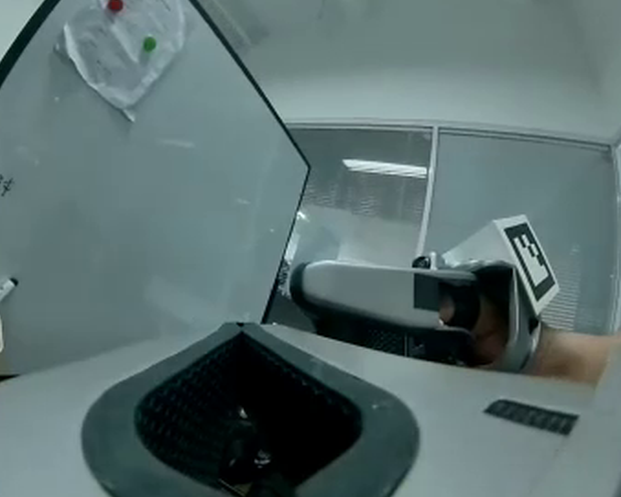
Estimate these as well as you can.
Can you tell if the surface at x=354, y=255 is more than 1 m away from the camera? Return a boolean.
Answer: True
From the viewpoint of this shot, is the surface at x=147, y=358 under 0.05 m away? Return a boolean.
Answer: False
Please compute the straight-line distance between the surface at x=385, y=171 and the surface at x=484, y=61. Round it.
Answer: They're about 1.2 m apart.
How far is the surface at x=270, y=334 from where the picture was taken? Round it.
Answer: Roughly 0.1 m.
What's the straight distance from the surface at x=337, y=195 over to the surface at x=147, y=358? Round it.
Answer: They're about 2.0 m apart.
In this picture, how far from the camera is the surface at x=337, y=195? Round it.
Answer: Somewhere near 2.0 m.
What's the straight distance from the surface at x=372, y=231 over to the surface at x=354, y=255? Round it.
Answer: approx 0.2 m
